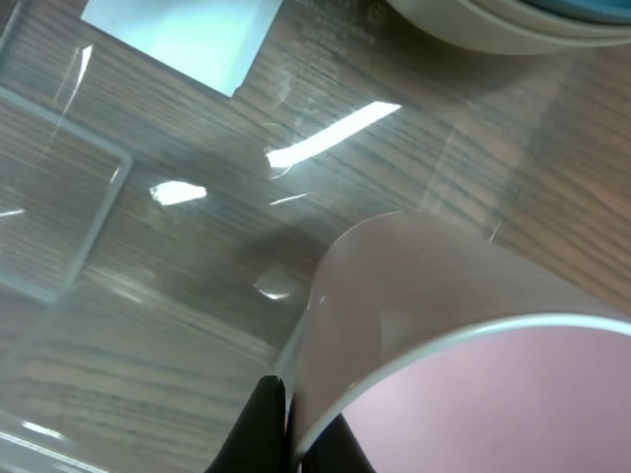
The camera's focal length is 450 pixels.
[request] Say the depth of the spot at pixel 147,207.
[reply] It's about 20.0 centimeters away.
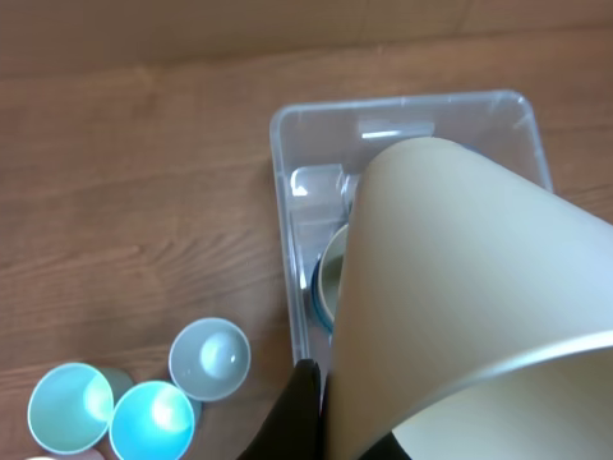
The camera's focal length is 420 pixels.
[request] Say the depth of the spot at pixel 125,297.
[reply] It's about 49.9 centimeters away.
